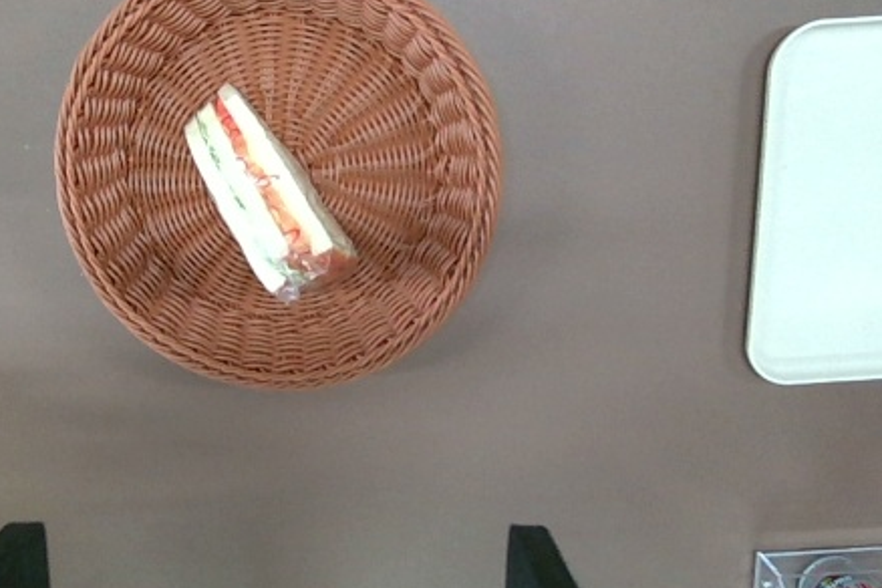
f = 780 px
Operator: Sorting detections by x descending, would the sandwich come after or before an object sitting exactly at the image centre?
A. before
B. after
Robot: B. after
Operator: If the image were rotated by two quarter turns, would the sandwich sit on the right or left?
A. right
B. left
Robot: A. right
